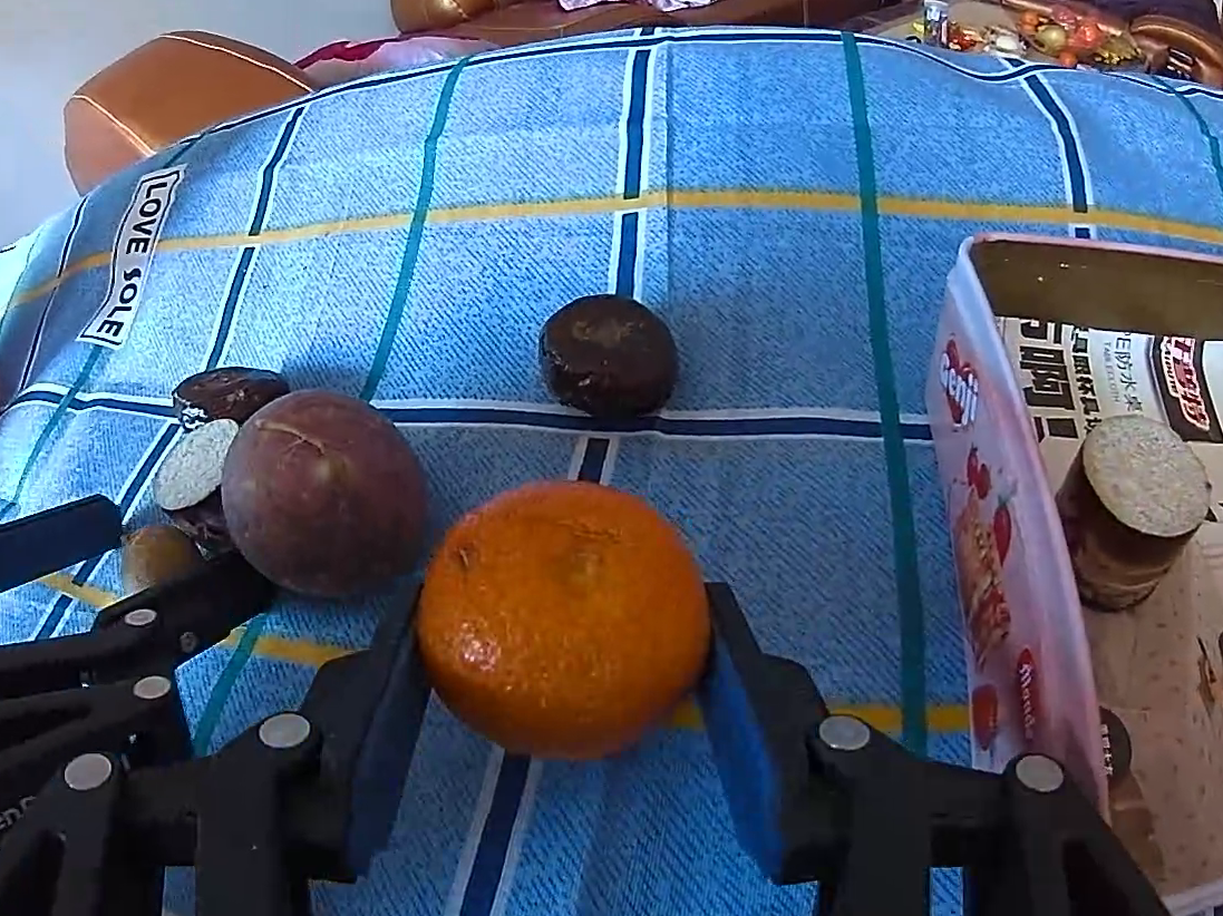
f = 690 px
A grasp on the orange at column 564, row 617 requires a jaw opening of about two inches.
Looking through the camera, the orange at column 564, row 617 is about four inches away.
